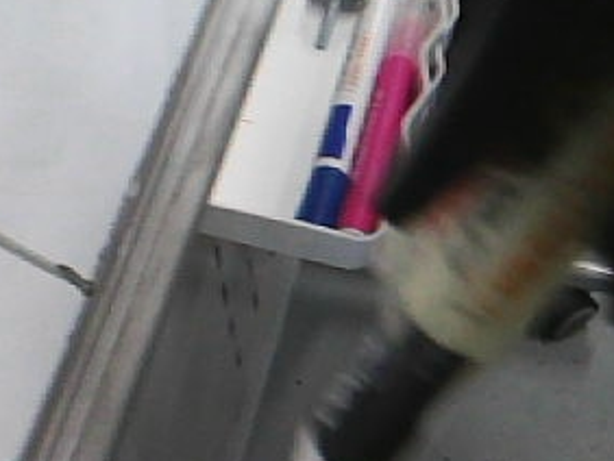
The nearer to the camera, of pixel [96, 425] and the pen tray near [314, 64], is pixel [96, 425].
Taking depth into account, the pen tray near [314, 64] and pixel [427, 59] are 5.0 centimetres apart.
Along the camera's viewing axis, pixel [580, 231] is 12.2 centimetres out.
